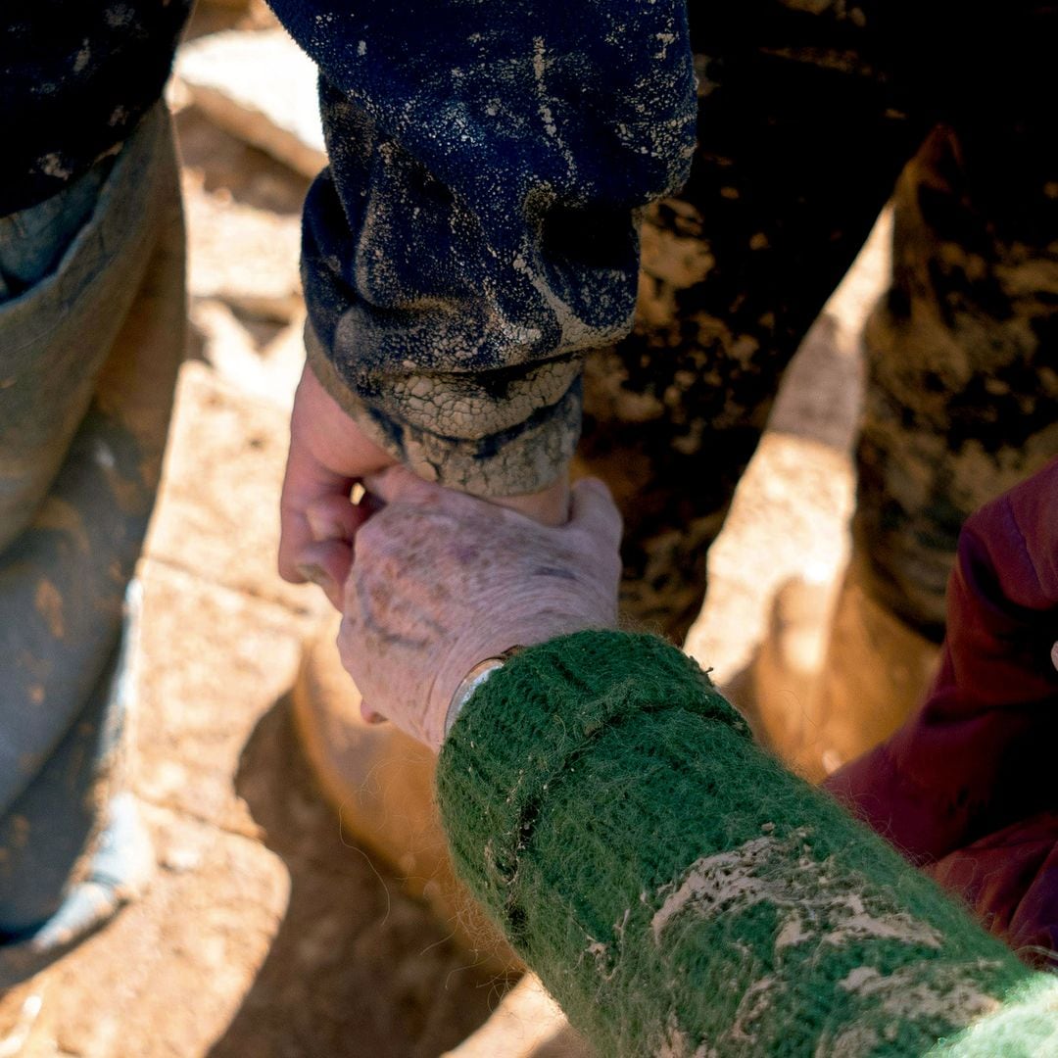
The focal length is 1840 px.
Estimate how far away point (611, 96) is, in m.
0.517
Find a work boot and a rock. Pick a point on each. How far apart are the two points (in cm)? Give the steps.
Work boot: at (385, 795), depth ~ 87.7 cm
Rock: at (259, 92), depth ~ 127.9 cm
Gap across the image ~ 44.7 cm
Depth gap = 127.9 - 87.7 = 40.2 cm
Distance = sqrt(gap across the image**2 + depth gap**2) = sqrt(44.7**2 + 40.2**2) = 60.1 cm
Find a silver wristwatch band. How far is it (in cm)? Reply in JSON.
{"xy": [475, 684], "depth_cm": 54.1}
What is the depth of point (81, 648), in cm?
75.9
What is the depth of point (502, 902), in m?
0.509
